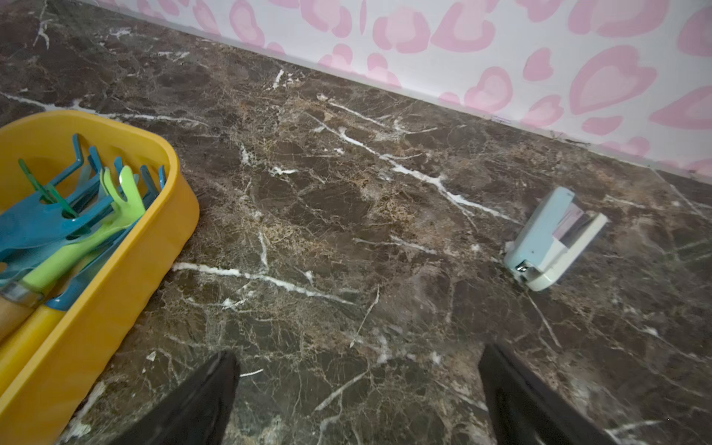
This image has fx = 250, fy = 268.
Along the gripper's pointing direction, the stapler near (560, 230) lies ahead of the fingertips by 147 mm.
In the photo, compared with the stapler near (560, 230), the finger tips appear lower.
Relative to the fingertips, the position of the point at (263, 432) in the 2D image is lower.
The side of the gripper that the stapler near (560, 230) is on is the right.
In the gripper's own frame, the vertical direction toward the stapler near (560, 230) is down.
